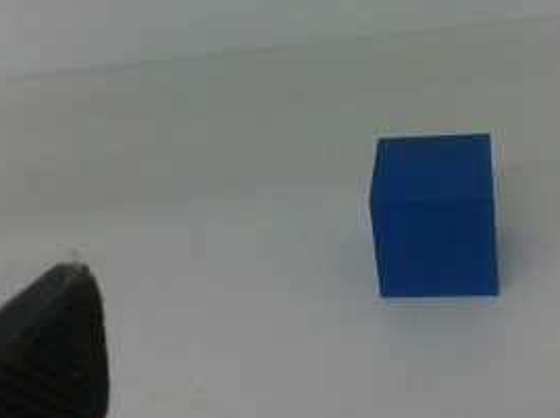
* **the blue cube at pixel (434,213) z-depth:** 0.370 meters
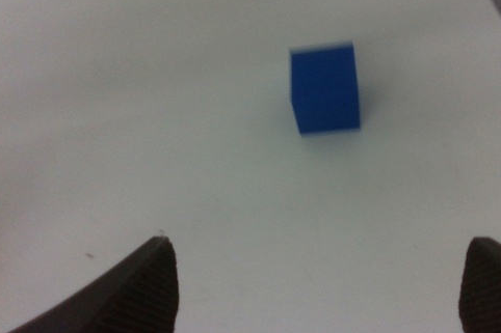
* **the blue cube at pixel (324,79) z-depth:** 0.345 meters
